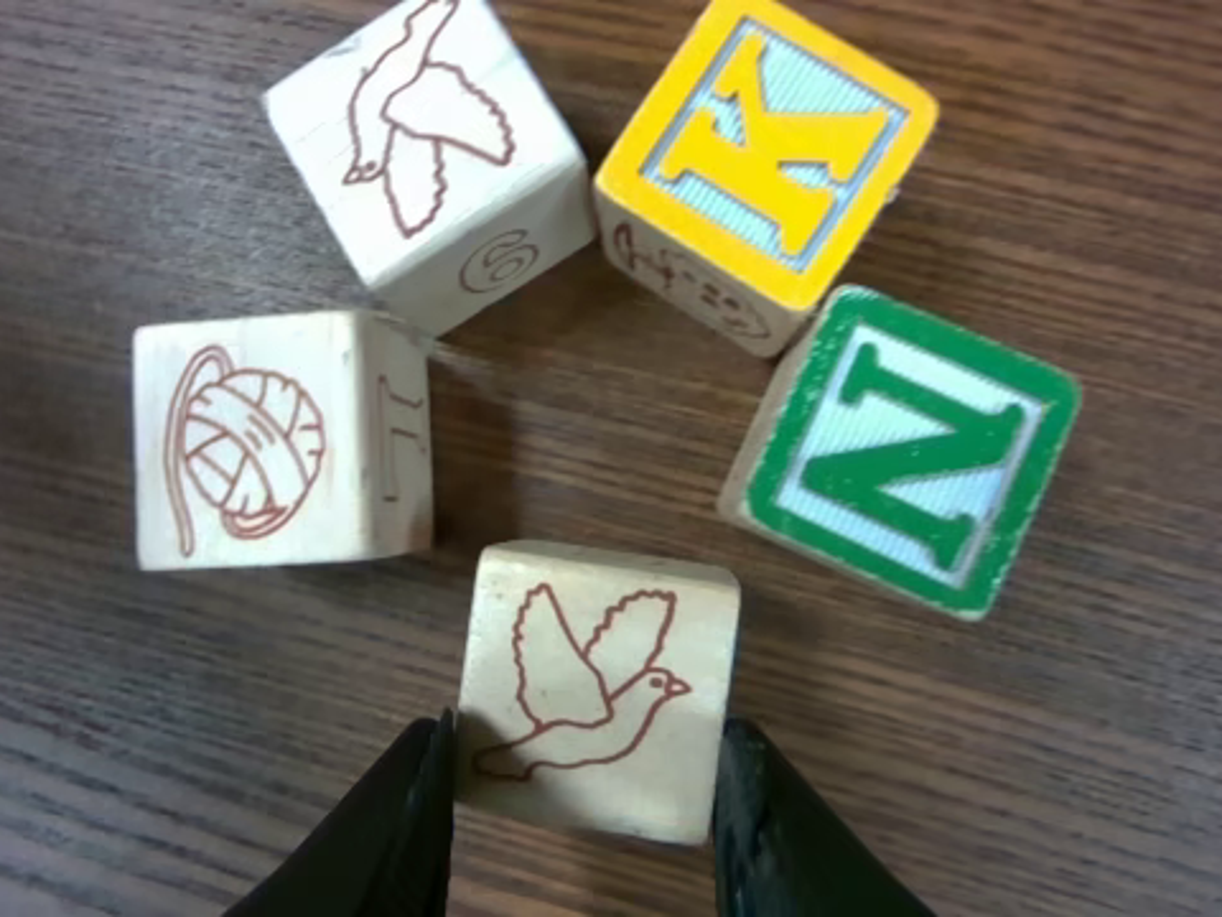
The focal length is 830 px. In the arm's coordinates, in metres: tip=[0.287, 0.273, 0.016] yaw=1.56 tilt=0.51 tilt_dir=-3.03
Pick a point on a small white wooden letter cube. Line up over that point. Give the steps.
Small white wooden letter cube: pixel (602, 625)
Spot straight below the gripper: (583, 760)
Error right in the image ≈ 0.002 m
Error up in the image ≈ 0.015 m
Image right, in the arm's axes = (cos(yaw), sin(yaw)) = (cos(1.56), sin(1.56)) = (0.011, 1.000)
Image up, in the arm's axes = (-sin(yaw), cos(yaw)) = (-1.000, 0.011)
Move = error right × image right + error up × image up = 0.002 × (0.011, 1.000) + 0.015 × (-1.000, 0.011) = (-0.015, 0.002) m
Target = tip + move = (0.287, 0.273) + (-0.015, 0.002) = (0.272, 0.275) m
Length of the move = √((-0.015)² + 0.002²) = 0.015 m
Already lined up (within 0.02 m)? 0.015 < 0.02, so yes
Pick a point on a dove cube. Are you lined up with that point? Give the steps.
Dove cube: pixel (416, 118)
Spot straight below the gripper: (583, 760)
Error right in the image ≈ -0.021 m
Error up in the image ≈ 0.075 m
Image right, in the arm's axes = (cos(yaw), sin(yaw)) = (cos(1.56), sin(1.56)) = (0.011, 1.000)
Image up, in the arm's axes = (-sin(yaw), cos(yaw)) = (-1.000, 0.011)
Move = error right × image right + error up × image up = -0.021 × (0.011, 1.000) + 0.075 × (-1.000, 0.011) = (-0.075, -0.020) m
Target = tip + move = (0.287, 0.273) + (-0.075, -0.020) = (0.212, 0.253) m
Length of the move = √((-0.075)² + (-0.020)²) = 0.078 m
Lined up (within 0.02 m)? 0.078 ≥ 0.02, so no
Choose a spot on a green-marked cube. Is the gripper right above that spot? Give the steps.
Green-marked cube: pixel (889, 475)
Spot straight below the gripper: (583, 760)
Error right in the image ≈ 0.034 m
Error up in the image ≈ 0.032 m
Image right, in the arm's axes = (cos(yaw), sin(yaw)) = (cos(1.56), sin(1.56)) = (0.011, 1.000)
Image up, in the arm's axes = (-sin(yaw), cos(yaw)) = (-1.000, 0.011)
Move = error right × image right + error up × image up = 0.034 × (0.011, 1.000) + 0.032 × (-1.000, 0.011) = (-0.032, 0.034) m
Target = tip + move = (0.287, 0.273) + (-0.032, 0.034) = (0.255, 0.307) m
Length of the move = √((-0.032)² + 0.034²) = 0.047 m
Lined up (within 0.02 m)? 0.047 ≥ 0.02, so no
